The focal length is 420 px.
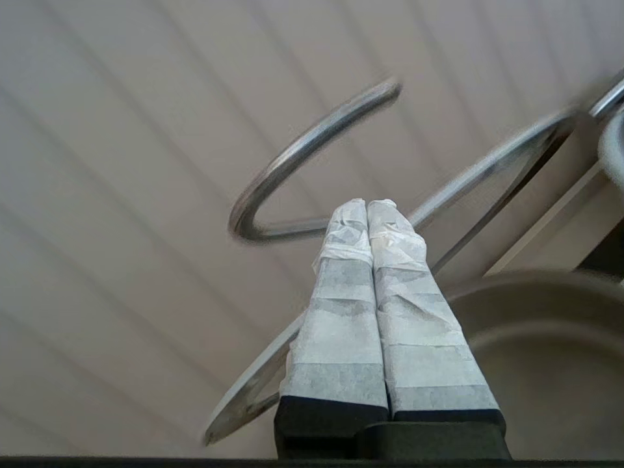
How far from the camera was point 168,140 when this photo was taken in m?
0.413

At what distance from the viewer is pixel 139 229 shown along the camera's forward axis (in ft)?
1.399

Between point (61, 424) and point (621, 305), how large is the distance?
55.7 cm

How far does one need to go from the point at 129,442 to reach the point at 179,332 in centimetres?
14.5

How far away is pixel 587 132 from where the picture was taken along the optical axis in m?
0.585

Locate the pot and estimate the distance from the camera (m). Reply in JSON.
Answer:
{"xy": [564, 364], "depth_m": 0.396}

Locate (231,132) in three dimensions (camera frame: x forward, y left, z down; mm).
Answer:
(431, 81, -103)

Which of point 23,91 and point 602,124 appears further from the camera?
point 602,124

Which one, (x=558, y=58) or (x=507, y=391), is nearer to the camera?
(x=507, y=391)

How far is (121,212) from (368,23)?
1.052ft

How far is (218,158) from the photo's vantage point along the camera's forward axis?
434 millimetres

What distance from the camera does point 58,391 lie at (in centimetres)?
44.2

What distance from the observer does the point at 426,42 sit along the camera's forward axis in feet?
1.571

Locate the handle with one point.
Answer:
(304, 143)

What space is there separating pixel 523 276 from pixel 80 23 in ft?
1.520

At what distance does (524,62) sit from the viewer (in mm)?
533

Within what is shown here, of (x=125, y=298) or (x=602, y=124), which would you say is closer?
(x=125, y=298)

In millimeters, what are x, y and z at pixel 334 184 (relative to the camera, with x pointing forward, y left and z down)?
(488, -26, -56)

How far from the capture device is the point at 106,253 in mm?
422
